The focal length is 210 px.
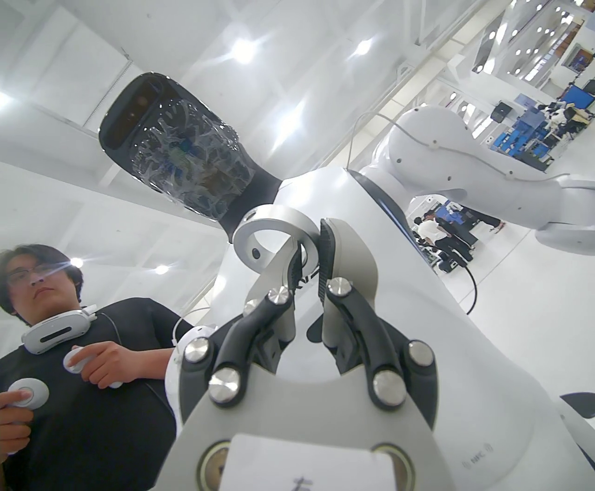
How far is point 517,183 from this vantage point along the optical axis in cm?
28.6

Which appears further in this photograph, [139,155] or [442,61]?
[442,61]

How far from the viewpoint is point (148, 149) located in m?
0.297

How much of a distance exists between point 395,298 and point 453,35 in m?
5.497

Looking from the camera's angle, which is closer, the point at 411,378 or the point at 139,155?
the point at 411,378

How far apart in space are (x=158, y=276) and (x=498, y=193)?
14.710 ft

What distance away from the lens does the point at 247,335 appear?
6.9 cm

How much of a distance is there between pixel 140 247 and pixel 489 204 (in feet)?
13.104

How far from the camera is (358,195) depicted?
0.271m

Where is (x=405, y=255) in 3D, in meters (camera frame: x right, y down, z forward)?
(0.107, 0.030, 0.247)

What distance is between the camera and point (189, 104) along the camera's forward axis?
0.984 ft

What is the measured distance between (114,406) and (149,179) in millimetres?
509

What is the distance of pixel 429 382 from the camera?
60mm

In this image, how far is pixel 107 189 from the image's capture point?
2.405m

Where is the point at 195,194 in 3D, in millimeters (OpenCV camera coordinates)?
(-188, -55, 323)

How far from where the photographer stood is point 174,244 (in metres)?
3.401

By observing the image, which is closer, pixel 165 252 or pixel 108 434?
pixel 108 434
